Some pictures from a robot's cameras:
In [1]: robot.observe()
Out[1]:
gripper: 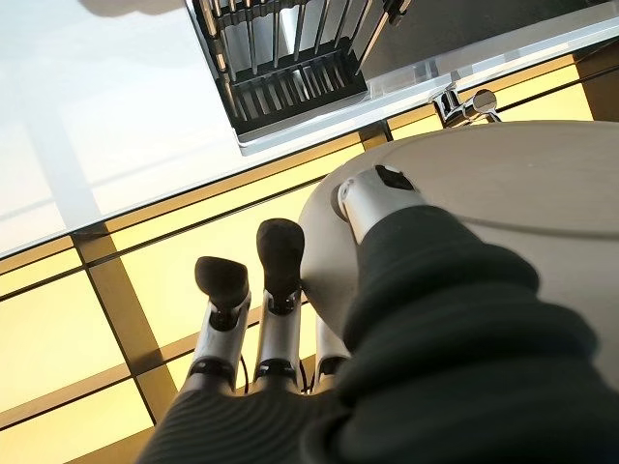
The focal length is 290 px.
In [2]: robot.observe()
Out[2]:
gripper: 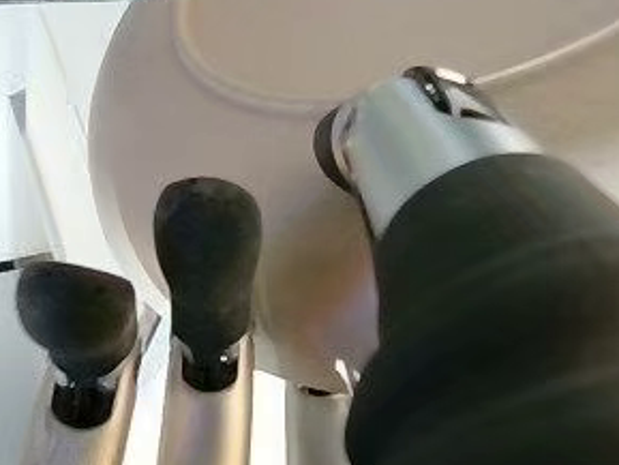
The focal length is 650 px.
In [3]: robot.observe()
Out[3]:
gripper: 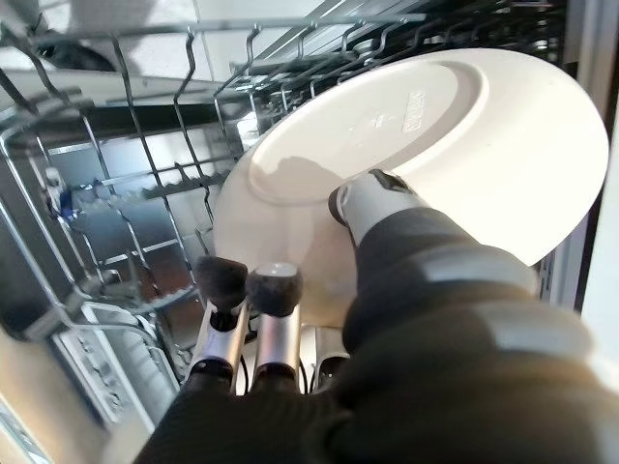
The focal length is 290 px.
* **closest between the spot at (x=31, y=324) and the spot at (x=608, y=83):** The spot at (x=608, y=83)
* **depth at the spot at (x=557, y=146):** 4.3 inches
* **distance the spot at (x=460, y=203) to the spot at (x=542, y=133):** 1.7 inches
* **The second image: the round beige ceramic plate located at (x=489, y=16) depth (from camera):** 5.4 inches
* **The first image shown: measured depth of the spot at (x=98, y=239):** 20.8 inches
